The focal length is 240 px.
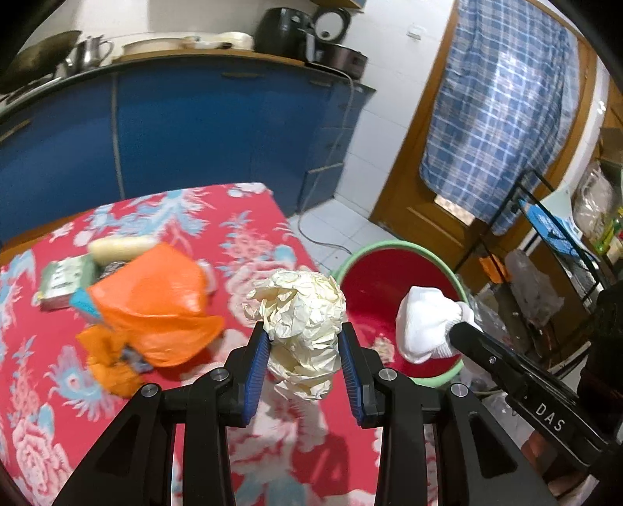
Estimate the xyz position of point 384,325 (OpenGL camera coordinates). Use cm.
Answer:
(18.8, -14.4, -55.0)

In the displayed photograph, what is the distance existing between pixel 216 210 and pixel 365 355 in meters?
0.317

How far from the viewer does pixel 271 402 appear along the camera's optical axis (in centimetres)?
18.0

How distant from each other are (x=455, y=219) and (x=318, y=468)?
1.386 metres

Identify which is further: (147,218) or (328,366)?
(147,218)

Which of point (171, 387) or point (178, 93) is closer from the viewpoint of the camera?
point (171, 387)

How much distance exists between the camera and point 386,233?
57.37 inches

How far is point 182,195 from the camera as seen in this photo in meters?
0.346

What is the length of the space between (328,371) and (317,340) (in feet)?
0.064

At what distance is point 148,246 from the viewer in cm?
20.7

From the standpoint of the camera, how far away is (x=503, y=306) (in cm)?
45.5

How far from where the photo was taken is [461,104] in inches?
31.03

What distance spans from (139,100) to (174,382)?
57.3 centimetres

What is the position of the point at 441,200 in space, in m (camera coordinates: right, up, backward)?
(0.757, 0.372, -1.165)

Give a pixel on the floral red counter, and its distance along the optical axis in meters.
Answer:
(253, 447), 0.149 meters

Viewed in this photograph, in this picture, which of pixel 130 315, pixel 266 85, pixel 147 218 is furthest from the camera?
pixel 266 85

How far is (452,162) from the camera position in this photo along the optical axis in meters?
1.002

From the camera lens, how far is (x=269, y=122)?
72.8cm
